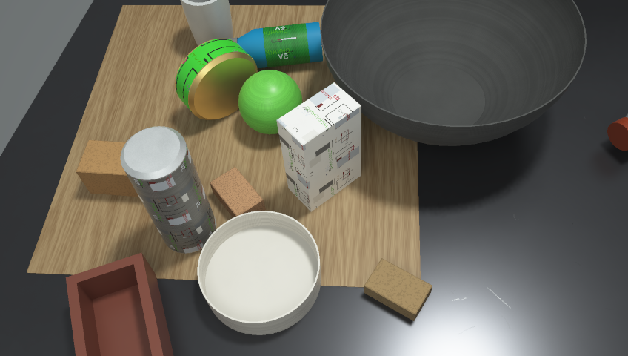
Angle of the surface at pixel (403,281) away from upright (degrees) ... 90
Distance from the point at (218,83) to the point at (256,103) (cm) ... 5
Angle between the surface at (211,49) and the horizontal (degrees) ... 4
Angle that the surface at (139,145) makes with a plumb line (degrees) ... 90
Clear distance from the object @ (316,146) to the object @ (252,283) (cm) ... 3
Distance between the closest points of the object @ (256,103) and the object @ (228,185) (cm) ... 5
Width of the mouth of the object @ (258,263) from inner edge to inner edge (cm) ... 11
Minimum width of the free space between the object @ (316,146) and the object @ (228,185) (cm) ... 3
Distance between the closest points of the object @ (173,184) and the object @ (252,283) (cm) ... 1
